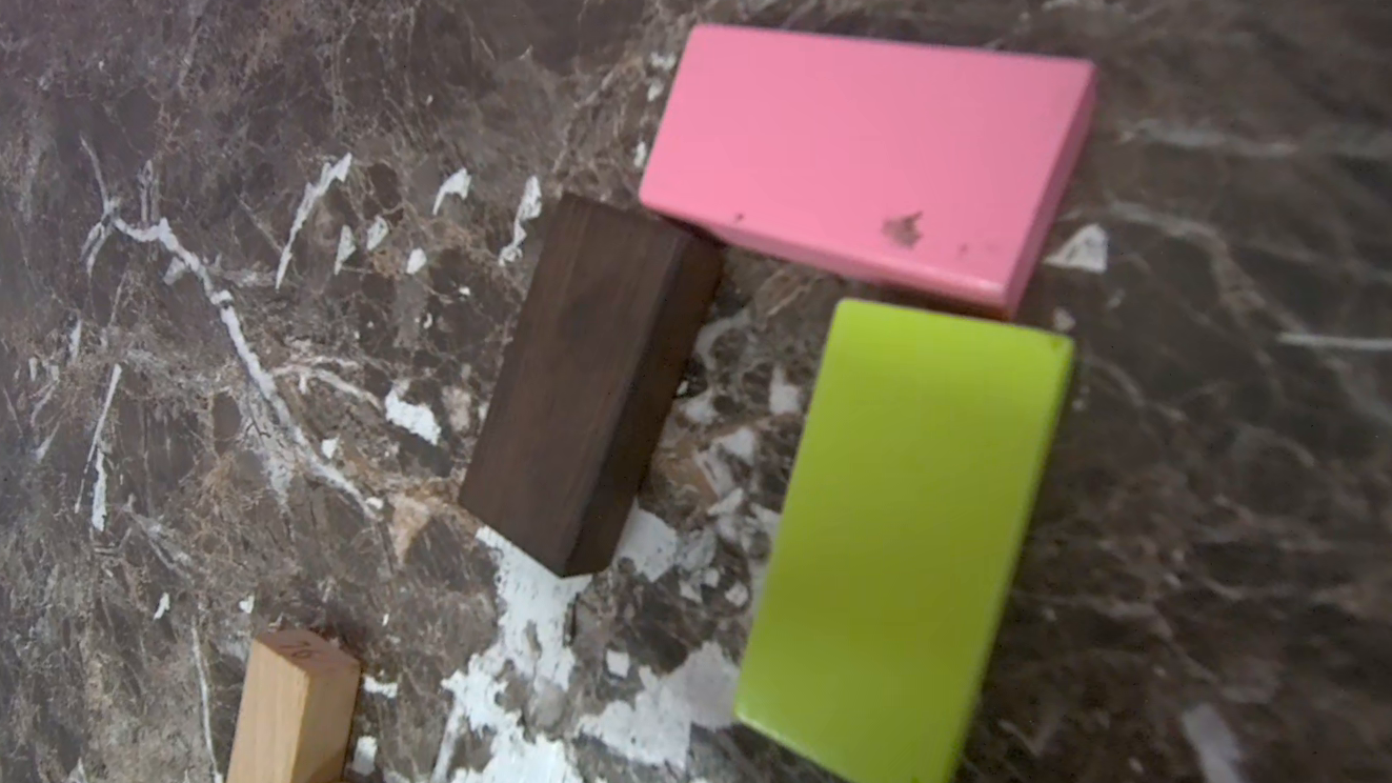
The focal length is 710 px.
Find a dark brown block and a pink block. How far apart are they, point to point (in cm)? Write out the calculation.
Dark brown block: pixel (589, 392), depth ~ 12.3 cm
Pink block: pixel (860, 158), depth ~ 10.1 cm
Offset in the image plane ~ 5.0 cm
Depth offset = 12.3 - 10.1 = 2.2 cm
Total distance = sqrt(offset in the image plane**2 + depth offset**2) = sqrt(5.0**2 + 2.2**2) = 5.5 cm
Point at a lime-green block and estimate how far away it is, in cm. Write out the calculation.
Location: (895, 556)
Edges: (831, 771), (960, 318)
Span in the image = sqrt((960 - 831)**2 + (771 - 318)**2) = 471 px
True span ~ 6.0 cm
Distance = focal length * true span / span in the image = 710 * 6.0 / 471 = 9.0 cm
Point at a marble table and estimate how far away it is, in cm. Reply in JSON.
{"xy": [1275, 71], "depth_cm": 8.9}
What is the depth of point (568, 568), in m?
0.124
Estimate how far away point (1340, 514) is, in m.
0.083
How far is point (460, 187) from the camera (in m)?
0.166
